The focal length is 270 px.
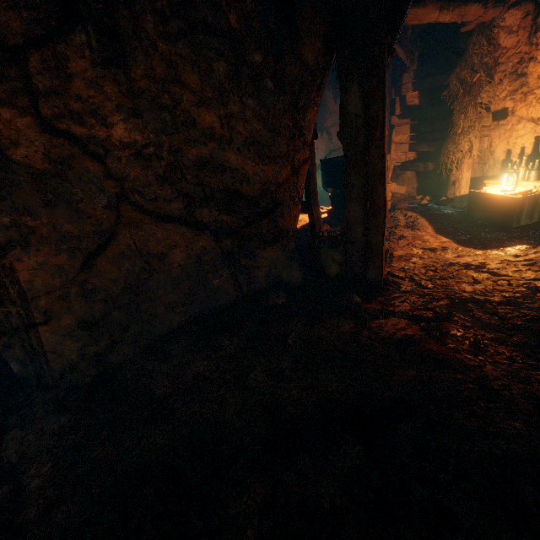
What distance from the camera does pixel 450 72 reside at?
6.39 meters

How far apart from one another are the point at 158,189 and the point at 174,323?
68.4 inches

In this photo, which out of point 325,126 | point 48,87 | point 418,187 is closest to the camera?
point 48,87

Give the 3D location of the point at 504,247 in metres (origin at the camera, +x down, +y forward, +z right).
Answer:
(-0.37, 4.45, 3.86)

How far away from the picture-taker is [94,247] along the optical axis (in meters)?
3.01

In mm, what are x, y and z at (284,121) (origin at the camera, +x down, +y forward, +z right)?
(-1827, 3332, 182)

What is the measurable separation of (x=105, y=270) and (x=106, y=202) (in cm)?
76

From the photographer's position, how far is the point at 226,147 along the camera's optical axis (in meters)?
3.11

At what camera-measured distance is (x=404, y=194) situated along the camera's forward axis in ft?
28.1

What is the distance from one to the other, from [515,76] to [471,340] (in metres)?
6.07

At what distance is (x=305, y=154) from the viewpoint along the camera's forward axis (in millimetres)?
3768

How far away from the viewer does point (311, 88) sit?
10.9 ft

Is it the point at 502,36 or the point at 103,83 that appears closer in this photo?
the point at 103,83

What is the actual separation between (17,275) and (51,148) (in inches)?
50.7

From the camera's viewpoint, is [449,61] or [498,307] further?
[449,61]

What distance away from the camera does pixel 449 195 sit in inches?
307

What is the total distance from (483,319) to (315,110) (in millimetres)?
3314

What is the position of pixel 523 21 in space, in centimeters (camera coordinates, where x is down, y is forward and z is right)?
(-469, 509, 478)

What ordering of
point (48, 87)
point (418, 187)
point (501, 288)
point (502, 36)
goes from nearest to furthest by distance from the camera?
1. point (48, 87)
2. point (501, 288)
3. point (502, 36)
4. point (418, 187)

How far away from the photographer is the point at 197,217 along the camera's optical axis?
3.50 meters

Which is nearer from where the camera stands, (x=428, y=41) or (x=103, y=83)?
(x=103, y=83)

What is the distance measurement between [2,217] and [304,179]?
3.43 meters

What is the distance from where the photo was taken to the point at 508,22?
5219 millimetres
